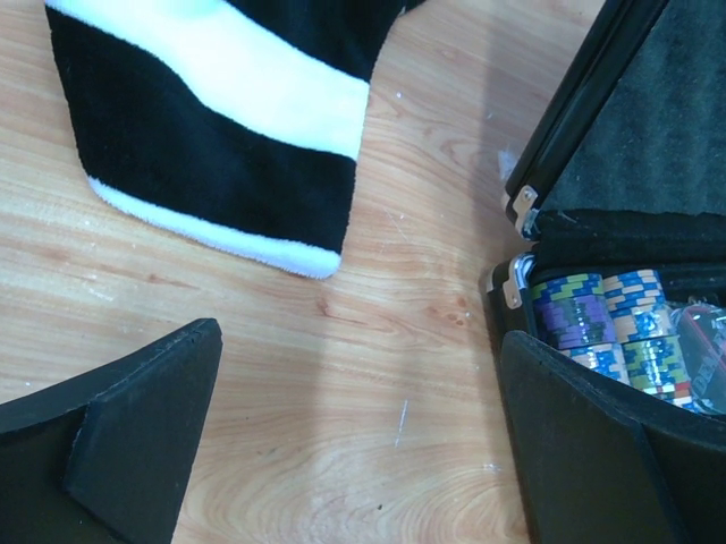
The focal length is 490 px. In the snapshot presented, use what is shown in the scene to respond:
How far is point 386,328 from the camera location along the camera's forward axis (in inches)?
9.55

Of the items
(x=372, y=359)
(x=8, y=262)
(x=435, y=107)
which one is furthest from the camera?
(x=435, y=107)

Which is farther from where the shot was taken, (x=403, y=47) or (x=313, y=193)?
(x=403, y=47)

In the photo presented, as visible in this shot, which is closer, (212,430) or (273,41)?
(212,430)

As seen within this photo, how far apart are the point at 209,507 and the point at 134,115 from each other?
0.530 ft

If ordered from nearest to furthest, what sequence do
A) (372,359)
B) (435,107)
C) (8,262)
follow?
(8,262)
(372,359)
(435,107)

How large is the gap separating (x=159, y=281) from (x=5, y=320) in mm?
57

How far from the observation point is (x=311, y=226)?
0.741 ft

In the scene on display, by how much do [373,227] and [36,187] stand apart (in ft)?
0.498

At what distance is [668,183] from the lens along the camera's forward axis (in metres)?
0.270

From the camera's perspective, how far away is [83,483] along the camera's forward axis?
3.06 inches

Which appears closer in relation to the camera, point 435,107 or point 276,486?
point 276,486

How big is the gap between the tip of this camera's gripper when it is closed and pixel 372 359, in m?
0.089

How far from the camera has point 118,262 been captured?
205 millimetres

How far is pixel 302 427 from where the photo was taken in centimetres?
21.3

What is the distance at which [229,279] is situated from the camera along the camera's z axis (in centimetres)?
22.0

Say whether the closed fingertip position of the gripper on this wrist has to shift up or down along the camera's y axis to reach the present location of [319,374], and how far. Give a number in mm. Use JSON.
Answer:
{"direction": "down", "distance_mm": 27}

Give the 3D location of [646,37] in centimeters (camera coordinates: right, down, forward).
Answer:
(10.5, -8.7, 18.1)

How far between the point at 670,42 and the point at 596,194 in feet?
0.251

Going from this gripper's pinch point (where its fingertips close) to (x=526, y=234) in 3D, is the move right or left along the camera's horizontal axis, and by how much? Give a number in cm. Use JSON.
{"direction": "right", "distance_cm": 8.1}

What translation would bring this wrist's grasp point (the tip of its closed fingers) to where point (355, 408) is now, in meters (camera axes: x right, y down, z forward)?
(-0.003, 0.043, 0.076)

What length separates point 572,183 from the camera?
0.243 m

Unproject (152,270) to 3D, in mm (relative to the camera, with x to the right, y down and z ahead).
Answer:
(-90, -1, 209)

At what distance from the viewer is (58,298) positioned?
0.192 meters

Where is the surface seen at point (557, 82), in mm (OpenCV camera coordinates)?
(139, -136, 349)

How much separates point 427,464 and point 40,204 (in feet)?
0.668

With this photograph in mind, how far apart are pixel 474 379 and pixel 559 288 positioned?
6.3 cm
